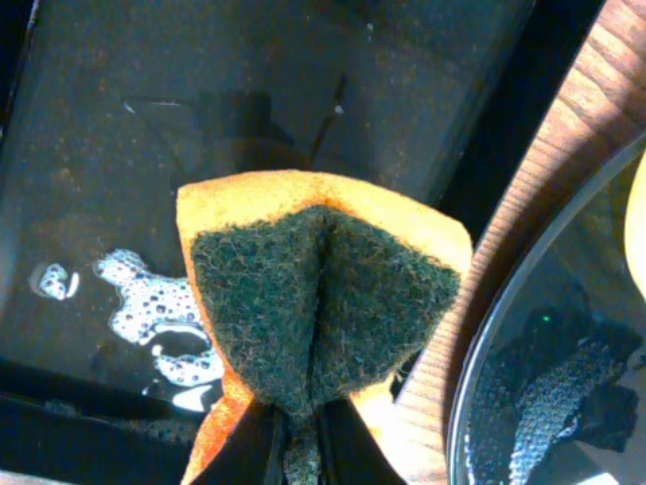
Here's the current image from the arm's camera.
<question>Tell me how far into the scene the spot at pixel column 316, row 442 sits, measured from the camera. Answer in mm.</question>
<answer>79 millimeters</answer>
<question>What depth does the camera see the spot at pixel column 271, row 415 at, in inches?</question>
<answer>2.9 inches</answer>
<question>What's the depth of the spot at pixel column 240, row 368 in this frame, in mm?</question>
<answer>75 millimeters</answer>
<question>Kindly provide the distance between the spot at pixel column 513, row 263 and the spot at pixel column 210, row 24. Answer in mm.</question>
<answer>179 millimeters</answer>
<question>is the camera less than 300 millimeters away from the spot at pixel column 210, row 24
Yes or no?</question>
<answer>yes</answer>
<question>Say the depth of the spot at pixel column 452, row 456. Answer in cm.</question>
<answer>23.9 centimeters</answer>
